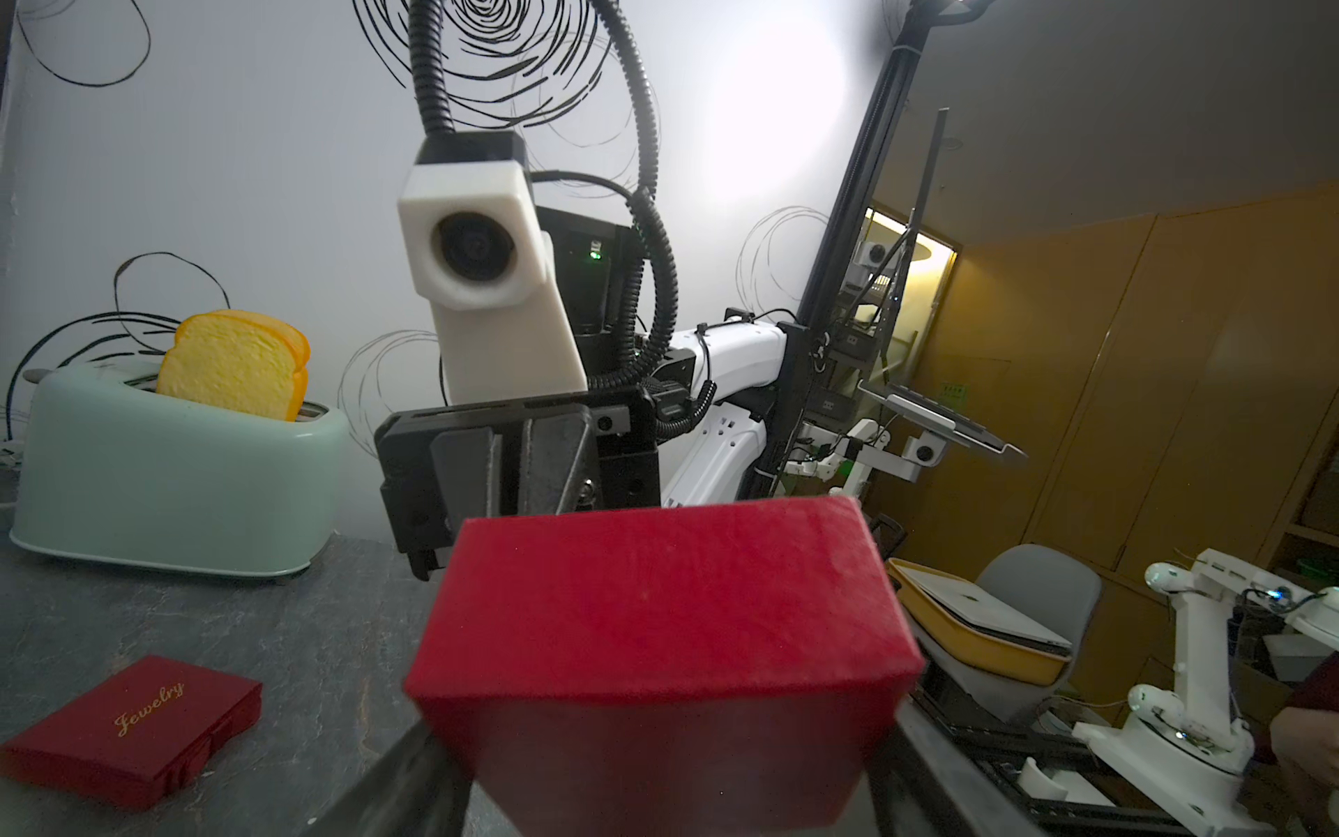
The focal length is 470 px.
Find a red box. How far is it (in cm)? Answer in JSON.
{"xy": [667, 667], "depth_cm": 6.6}
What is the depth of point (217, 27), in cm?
52.5
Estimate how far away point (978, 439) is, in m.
0.530
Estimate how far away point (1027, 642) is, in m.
0.893
